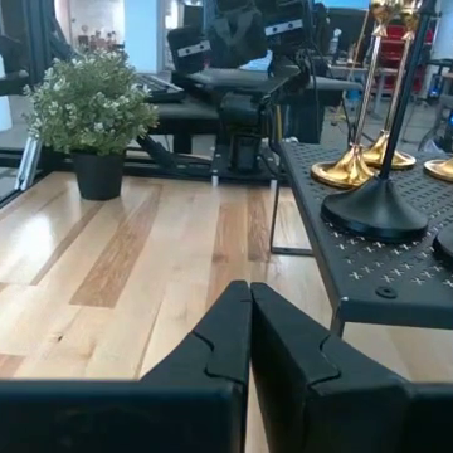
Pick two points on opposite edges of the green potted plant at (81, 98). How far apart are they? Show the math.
Actual size ≈ 16.6 cm
Endpoints: (53, 64), (125, 153)
Size in the image = √((125 − 53)² + (153 − 64)²) = 114 px
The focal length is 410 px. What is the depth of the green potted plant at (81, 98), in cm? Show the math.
Distance = focal length × actual size / size in the image = 410 × 16.6 / 114 = 59.7 cm
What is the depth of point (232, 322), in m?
0.08
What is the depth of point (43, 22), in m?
0.68
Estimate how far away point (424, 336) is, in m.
0.39
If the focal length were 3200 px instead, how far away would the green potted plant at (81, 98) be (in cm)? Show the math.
Distance = focal length × actual size / size in the image = 3200 × 16.6 / 114 = 466.0 cm
